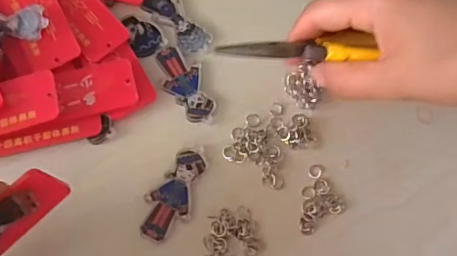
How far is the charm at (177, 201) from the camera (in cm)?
26.2
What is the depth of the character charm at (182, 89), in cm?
29.0
